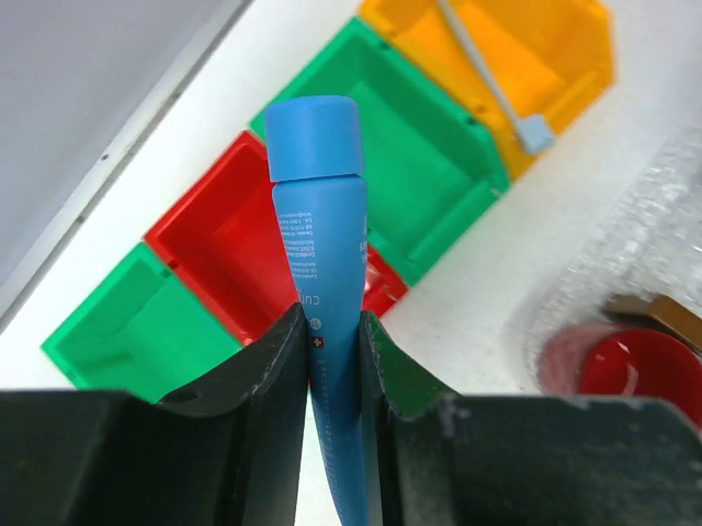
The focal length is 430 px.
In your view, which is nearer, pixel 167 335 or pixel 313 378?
pixel 313 378

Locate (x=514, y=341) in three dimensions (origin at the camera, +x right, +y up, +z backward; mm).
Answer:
(147, -65, -379)

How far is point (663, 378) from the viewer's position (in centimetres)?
31.3

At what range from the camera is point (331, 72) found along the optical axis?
13.73 inches

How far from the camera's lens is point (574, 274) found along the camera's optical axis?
1.232 ft

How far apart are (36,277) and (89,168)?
0.12m

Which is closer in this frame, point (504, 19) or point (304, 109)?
point (304, 109)

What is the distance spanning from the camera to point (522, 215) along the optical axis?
0.38 m

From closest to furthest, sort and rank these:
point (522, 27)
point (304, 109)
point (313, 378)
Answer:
point (313, 378) < point (304, 109) < point (522, 27)

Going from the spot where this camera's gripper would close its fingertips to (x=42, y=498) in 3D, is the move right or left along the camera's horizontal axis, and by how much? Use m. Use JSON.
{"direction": "left", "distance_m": 0.016}

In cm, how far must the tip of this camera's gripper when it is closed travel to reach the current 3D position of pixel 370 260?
17.4

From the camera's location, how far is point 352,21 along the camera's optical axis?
12.88 inches

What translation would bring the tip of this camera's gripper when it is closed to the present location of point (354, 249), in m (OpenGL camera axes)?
(0.007, 0.022, 0.027)

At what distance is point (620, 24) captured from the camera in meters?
0.38

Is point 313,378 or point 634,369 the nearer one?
point 313,378

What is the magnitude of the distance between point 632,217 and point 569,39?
159 mm

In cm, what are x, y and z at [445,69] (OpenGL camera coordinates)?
(7.2, 14.6, -31.6)

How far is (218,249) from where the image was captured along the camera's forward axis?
405 mm

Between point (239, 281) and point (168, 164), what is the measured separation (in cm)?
13.8

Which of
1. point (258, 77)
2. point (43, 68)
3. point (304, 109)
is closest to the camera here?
point (304, 109)

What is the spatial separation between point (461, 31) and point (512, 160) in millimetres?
128

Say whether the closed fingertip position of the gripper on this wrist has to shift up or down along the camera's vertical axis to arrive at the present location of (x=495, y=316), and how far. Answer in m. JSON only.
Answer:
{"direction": "down", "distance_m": 0.026}

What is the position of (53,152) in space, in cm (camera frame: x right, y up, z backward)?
(-27.4, 10.7, -39.5)

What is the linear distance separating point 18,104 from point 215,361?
0.26 m

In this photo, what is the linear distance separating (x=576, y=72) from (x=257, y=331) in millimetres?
342

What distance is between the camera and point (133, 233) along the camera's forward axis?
42.1cm

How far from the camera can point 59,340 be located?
0.34 metres
